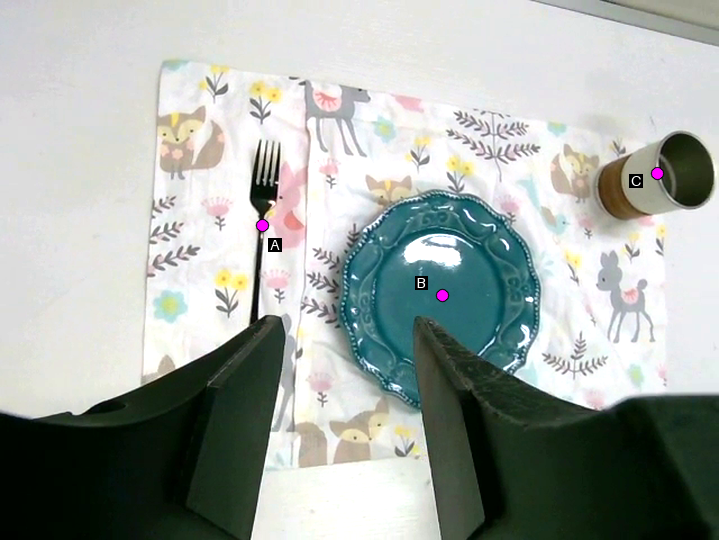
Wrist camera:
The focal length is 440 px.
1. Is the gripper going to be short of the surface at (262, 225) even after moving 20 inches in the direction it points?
No.
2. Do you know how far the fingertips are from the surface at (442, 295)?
Around 11.4 inches.
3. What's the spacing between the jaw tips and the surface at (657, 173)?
Around 15.9 inches.
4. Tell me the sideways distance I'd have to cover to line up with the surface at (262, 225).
3.2 inches left.
